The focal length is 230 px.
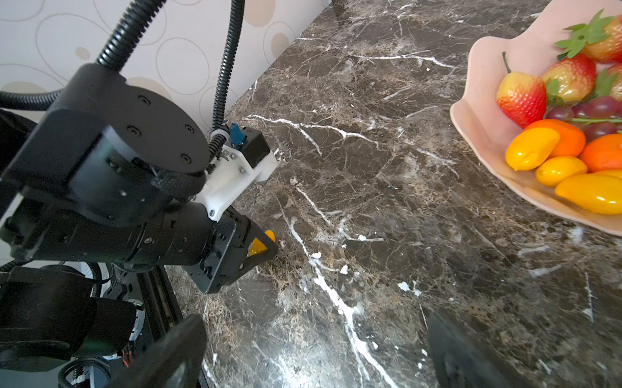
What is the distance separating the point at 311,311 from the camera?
25.5cm

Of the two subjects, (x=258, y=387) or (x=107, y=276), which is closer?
(x=258, y=387)

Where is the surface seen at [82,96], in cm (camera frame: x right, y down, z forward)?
(-10.4, -4.2, 10.9)

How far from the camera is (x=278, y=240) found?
31.5cm

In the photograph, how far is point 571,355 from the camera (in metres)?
0.16

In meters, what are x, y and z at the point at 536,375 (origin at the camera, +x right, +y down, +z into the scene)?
(0.165, 0.124, 0.165)

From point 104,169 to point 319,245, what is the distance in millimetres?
215

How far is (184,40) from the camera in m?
0.49

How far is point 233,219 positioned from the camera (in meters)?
0.22

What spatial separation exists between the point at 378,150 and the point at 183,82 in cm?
46.5

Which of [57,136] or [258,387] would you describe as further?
[258,387]

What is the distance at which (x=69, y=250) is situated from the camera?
0.15 meters

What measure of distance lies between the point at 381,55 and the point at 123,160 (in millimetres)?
420

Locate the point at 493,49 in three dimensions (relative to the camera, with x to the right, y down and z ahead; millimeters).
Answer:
(196, -145, 240)

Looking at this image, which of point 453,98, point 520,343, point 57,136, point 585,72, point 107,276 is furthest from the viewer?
point 107,276

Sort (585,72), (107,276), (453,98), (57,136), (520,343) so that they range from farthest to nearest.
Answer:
(107,276), (453,98), (585,72), (520,343), (57,136)

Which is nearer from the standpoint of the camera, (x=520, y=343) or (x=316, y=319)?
(x=520, y=343)

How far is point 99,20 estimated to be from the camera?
407 millimetres

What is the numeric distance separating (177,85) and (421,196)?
542 mm

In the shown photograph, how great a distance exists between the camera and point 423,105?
1.044ft

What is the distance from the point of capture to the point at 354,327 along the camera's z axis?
22.9 centimetres

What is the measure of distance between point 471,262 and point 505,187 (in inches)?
3.26

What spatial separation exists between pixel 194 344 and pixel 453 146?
301 millimetres
